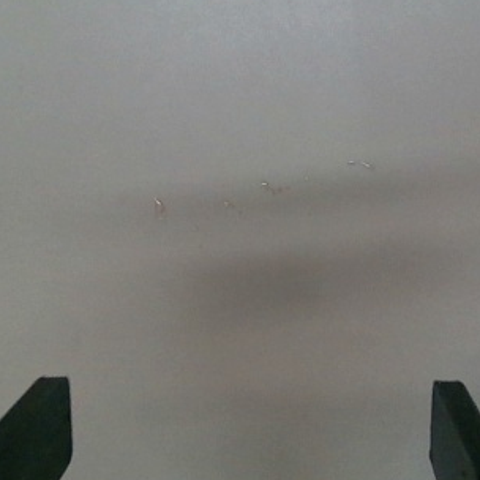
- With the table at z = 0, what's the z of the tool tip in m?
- Around 0.413m.
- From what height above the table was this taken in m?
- Around 0.564m.
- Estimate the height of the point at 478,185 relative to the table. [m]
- Around 0.000m.
